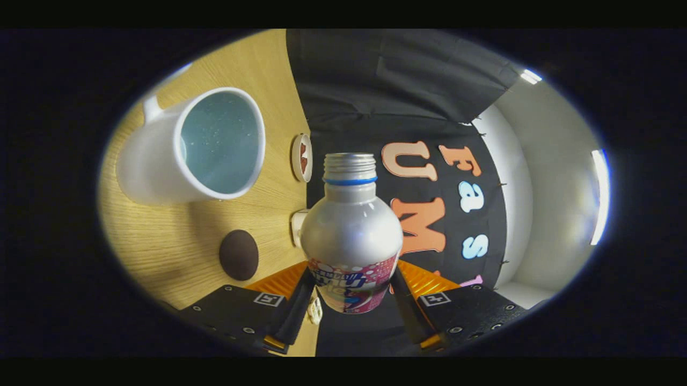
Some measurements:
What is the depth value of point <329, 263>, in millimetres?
91 millimetres
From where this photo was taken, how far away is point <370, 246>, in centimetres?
8.8 centimetres
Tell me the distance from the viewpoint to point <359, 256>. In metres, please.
0.088 metres
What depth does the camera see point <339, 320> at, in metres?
0.613 metres
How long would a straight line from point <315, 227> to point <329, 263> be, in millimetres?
25 millimetres
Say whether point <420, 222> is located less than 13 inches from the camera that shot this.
No
